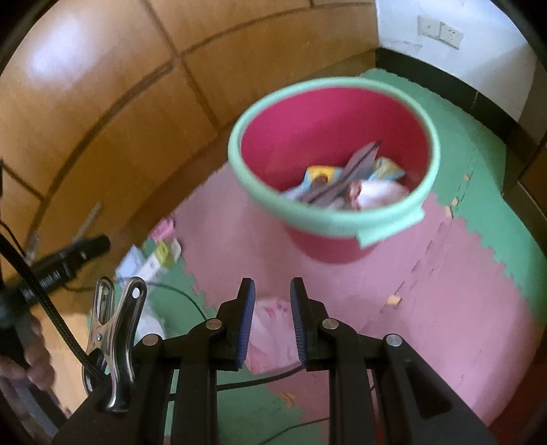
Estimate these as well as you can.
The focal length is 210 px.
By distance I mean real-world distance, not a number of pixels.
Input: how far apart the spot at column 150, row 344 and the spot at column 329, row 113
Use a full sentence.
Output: The direct distance between the spot at column 150, row 344 and the spot at column 329, row 113 works out to 14.3 inches.
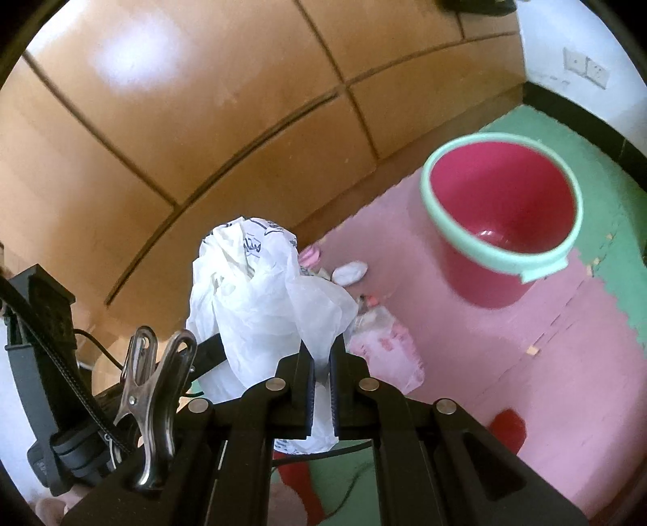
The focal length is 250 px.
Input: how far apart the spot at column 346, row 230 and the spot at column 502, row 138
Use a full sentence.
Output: The direct distance between the spot at column 346, row 230 and the spot at column 502, row 138 works out to 18.0 inches.
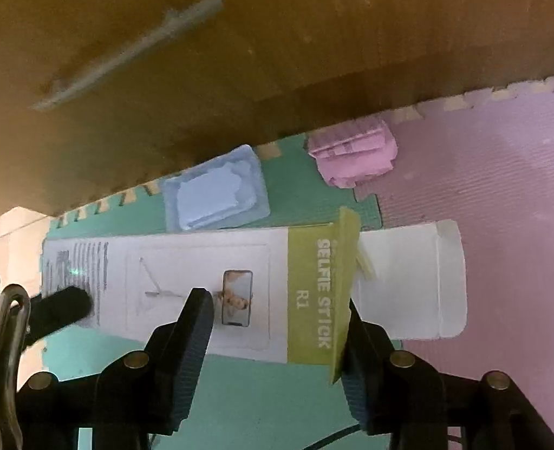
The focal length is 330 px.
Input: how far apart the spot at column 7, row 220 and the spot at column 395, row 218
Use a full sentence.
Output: The direct distance between the spot at column 7, row 220 and the spot at column 395, row 218 works out to 31.9 inches.
